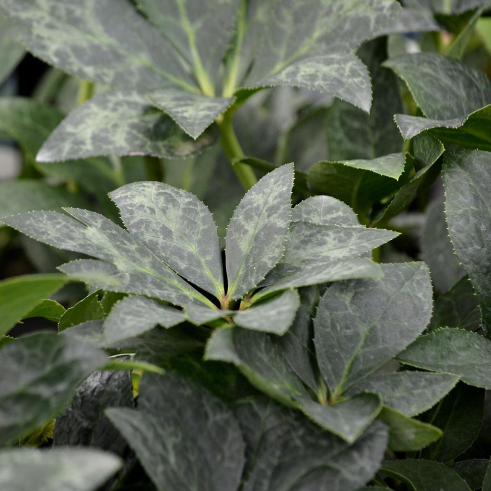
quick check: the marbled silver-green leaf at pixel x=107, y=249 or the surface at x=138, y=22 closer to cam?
The marbled silver-green leaf at pixel x=107, y=249 is in front.
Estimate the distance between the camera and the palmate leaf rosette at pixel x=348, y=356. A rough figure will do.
About 48 cm from the camera.
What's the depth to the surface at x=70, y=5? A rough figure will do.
70 cm from the camera.
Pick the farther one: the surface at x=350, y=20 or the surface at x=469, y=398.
Probably the surface at x=350, y=20.
